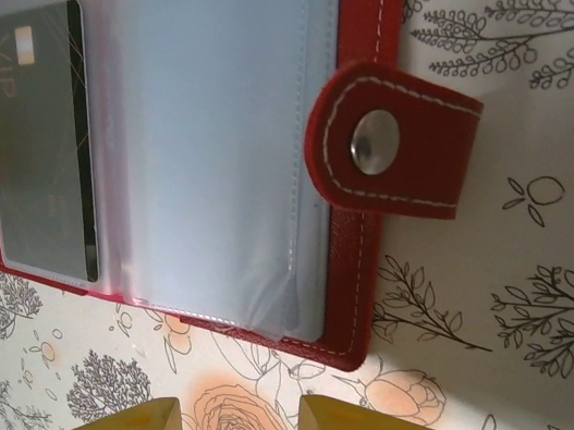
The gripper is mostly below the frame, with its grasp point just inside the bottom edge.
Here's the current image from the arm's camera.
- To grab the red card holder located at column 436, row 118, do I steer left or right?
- right
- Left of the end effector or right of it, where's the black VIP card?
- left
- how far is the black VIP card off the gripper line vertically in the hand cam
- up: 0.074 m
